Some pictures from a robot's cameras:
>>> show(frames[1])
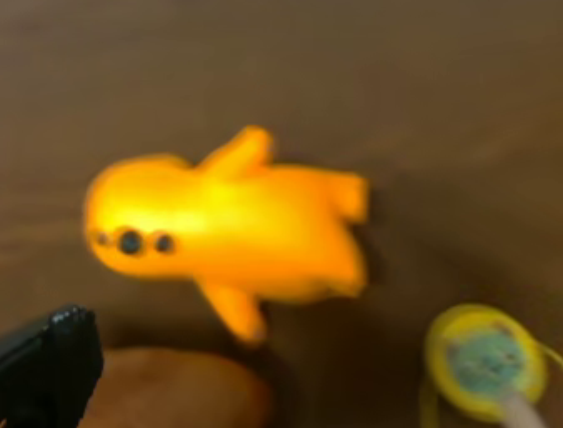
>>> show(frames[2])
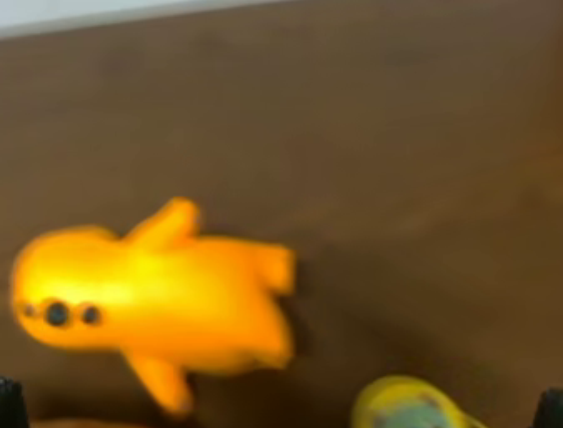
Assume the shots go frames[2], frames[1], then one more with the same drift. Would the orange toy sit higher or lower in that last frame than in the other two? Higher.
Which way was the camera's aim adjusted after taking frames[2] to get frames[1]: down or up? Down.
